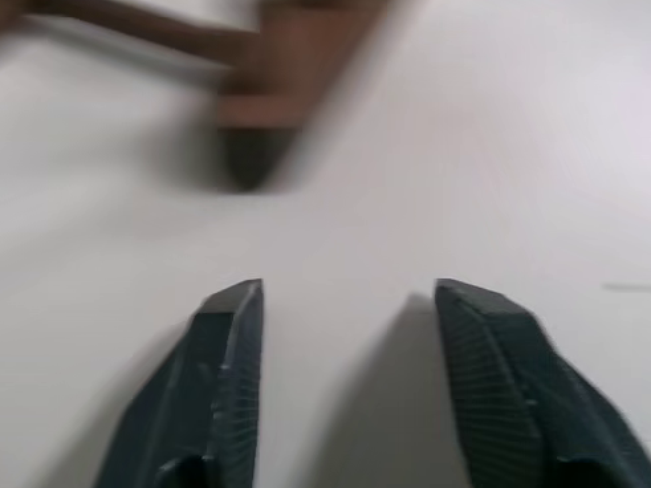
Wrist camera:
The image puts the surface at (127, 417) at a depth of 6.7 cm.
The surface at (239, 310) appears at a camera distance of 8.9 cm.
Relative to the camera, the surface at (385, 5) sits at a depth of 16.1 cm.
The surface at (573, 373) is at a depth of 7.0 cm.
